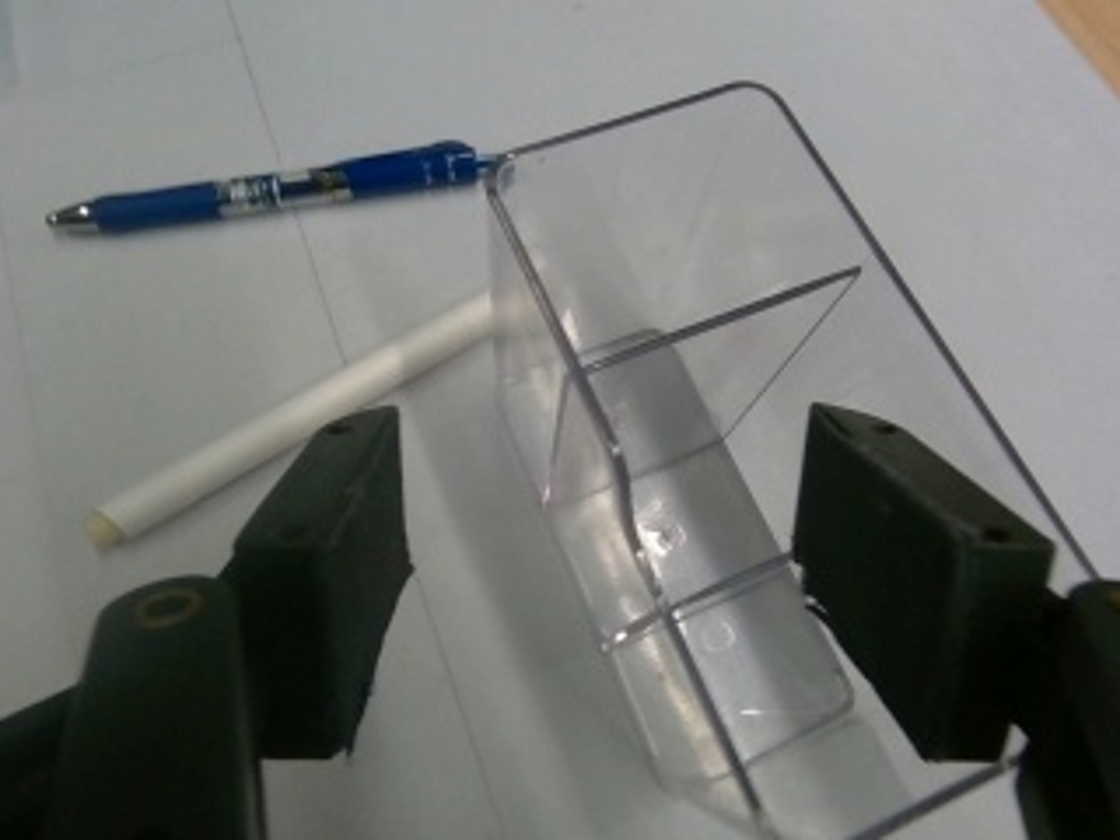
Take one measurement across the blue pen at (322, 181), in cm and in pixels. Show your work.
Real size ≈ 14.3 cm
Edge pixels: (46, 220), (487, 158)
Size in the image = √((487 − 46)² + (220 − 158)²) = 445 px
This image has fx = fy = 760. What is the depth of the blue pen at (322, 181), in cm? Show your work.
Depth = focal length × real size ÷ size in the image = 760 × 14.3 ÷ 445 = 24.4 cm
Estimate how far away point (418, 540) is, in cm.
21.5
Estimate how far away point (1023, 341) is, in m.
0.25
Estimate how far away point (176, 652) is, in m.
0.06
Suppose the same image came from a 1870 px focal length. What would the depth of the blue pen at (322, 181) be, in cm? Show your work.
Depth = focal length × real size ÷ size in the image = 1870 × 14.3 ÷ 445 = 60.1 cm
